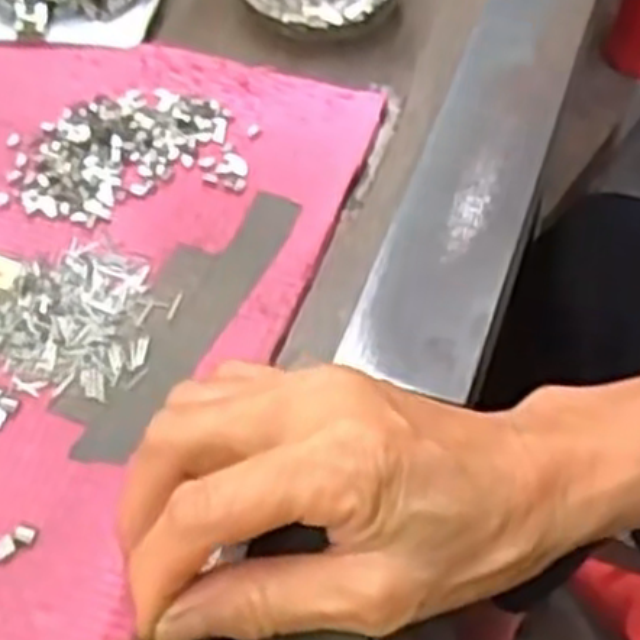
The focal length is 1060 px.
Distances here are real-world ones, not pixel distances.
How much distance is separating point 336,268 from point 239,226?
0.134ft

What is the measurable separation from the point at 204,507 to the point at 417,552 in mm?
58

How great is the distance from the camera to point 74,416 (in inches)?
14.51

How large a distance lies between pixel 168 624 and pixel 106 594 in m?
0.05

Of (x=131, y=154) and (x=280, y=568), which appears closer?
(x=280, y=568)

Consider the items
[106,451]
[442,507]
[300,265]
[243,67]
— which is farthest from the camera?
[243,67]

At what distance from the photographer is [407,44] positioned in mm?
469

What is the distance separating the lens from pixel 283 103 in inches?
17.30

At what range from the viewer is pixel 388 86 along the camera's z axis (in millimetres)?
456

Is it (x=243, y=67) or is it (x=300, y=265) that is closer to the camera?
(x=300, y=265)

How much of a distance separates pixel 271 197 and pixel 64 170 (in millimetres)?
83

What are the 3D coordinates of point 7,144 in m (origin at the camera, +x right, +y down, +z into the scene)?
(-0.127, -0.072, 0.434)

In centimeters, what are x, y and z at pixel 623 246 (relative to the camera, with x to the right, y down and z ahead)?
(17.5, -4.2, 60.1)

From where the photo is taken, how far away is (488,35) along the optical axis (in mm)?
462

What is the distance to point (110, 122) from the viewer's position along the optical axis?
430 millimetres

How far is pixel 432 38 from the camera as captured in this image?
0.47 meters

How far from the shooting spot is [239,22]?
18.76 inches

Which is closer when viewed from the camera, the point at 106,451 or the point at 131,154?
the point at 106,451

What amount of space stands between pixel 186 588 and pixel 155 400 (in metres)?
0.09

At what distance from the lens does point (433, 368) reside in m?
0.38

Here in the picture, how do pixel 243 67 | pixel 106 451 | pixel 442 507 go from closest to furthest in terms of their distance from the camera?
pixel 442 507 → pixel 106 451 → pixel 243 67

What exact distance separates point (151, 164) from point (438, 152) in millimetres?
117

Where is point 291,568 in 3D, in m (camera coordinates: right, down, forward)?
(-0.007, 0.066, 0.294)
